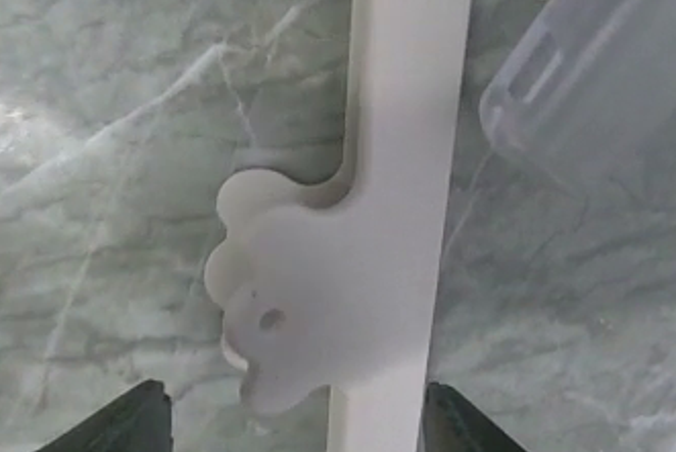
Would the hand remain short of the long white clip at <323, 273> following a 5 cm forward move along its axis?
=> No.
For alignment with the long white clip at <323, 273>, what lateral step should the arm take? Give it in centimeters. Use a full sentence.
=> The side-to-side move that centers the gripper on the long white clip at <323, 273> is 0.5 cm right.
